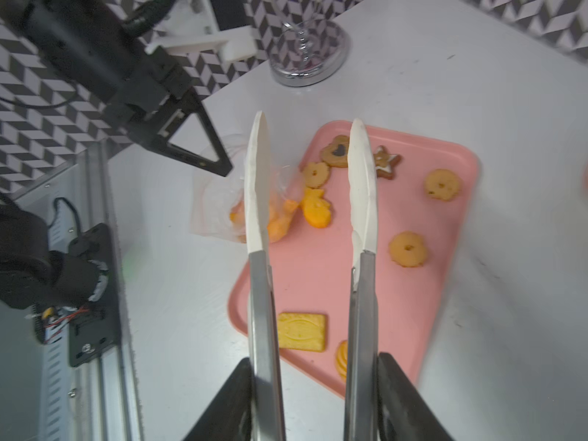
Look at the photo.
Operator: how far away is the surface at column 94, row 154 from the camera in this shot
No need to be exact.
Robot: approximately 0.51 meters
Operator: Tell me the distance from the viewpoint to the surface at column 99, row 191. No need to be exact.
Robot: approximately 0.46 meters
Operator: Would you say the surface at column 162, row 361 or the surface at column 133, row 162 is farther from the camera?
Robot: the surface at column 133, row 162
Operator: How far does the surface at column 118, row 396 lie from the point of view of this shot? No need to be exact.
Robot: approximately 0.29 meters
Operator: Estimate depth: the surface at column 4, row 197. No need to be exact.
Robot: approximately 0.30 meters
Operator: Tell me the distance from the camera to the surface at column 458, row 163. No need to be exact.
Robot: approximately 0.32 meters
